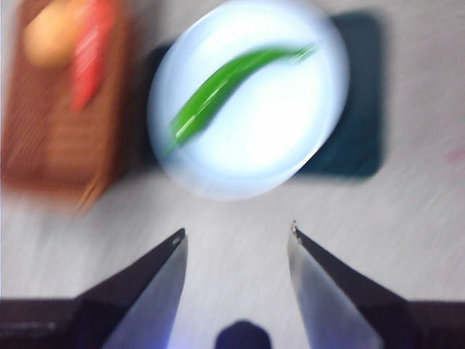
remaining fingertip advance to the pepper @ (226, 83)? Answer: approximately 23.4 cm
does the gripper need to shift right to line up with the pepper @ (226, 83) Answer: no
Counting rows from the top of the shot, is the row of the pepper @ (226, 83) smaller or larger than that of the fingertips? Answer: smaller
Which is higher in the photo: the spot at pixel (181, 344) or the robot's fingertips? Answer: the robot's fingertips
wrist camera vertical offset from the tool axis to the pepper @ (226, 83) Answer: up by 3.7 cm
